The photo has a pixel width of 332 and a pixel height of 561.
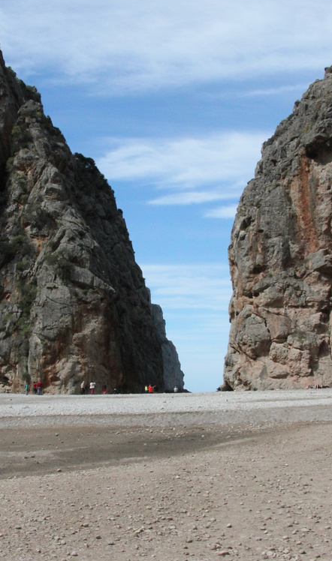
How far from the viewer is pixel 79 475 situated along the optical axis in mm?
14652

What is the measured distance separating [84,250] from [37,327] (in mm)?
7030

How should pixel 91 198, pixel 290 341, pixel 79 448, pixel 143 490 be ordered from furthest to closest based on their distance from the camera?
pixel 91 198, pixel 290 341, pixel 79 448, pixel 143 490

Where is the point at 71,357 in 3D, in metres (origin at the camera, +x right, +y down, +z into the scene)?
(-6.89, 5.62, 52.49)

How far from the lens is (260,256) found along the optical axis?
48.4 metres

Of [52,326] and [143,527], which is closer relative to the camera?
[143,527]

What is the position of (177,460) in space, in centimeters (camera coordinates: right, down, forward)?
(25, 390, 1557)

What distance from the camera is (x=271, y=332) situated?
46622 millimetres

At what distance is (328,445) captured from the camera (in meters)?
16.4

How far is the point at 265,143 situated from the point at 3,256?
2306 centimetres

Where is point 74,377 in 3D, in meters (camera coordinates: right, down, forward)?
(-6.58, 7.00, 51.78)

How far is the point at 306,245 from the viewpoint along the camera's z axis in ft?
157

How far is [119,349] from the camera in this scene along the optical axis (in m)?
56.8

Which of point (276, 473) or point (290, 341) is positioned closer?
point (276, 473)

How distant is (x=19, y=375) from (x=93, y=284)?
8.70 m

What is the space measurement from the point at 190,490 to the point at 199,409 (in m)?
13.4

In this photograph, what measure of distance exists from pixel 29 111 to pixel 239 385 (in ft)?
107

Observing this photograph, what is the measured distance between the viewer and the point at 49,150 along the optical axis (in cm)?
6193

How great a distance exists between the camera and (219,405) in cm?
2765

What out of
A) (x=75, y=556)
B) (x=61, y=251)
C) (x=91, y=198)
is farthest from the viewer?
(x=91, y=198)

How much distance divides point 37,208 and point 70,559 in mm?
50307

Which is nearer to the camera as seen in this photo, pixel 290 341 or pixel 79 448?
pixel 79 448

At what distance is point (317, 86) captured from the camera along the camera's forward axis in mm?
51841
